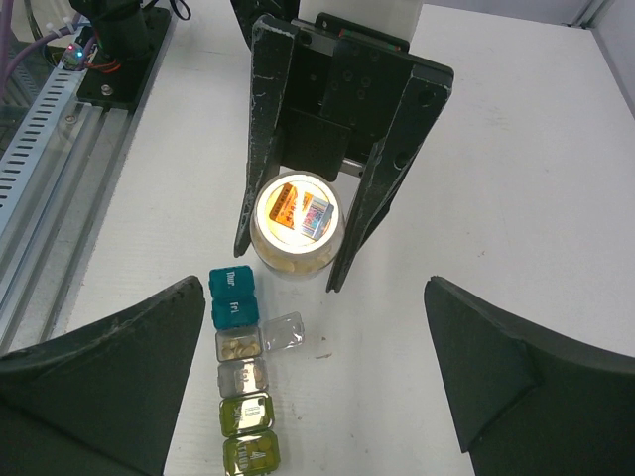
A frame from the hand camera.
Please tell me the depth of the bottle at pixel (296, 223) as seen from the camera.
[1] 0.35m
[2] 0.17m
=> 2
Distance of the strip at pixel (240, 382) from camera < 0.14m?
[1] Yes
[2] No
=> 2
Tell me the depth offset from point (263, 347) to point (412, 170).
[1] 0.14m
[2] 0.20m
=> 1
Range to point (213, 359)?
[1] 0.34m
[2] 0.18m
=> 1
